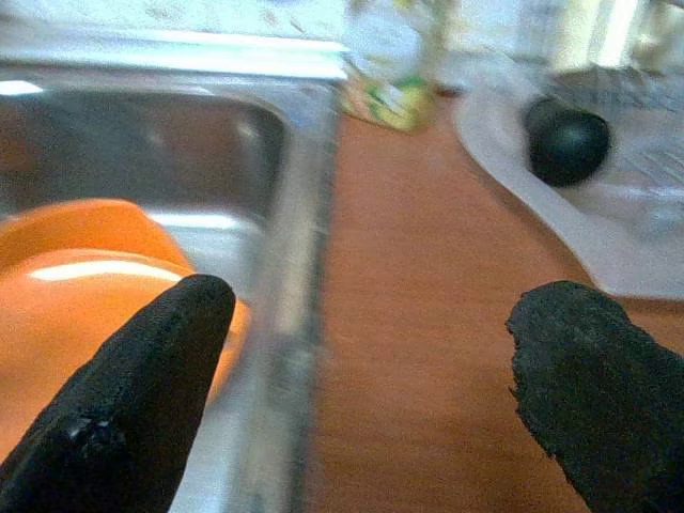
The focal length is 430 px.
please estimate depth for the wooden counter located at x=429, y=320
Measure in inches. 7.8in
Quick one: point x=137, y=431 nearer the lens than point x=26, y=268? yes
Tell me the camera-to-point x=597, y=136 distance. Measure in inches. 9.2in
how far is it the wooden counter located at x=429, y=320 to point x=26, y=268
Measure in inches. 13.0in
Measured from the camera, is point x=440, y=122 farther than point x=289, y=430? yes
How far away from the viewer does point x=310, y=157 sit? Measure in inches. 12.0in
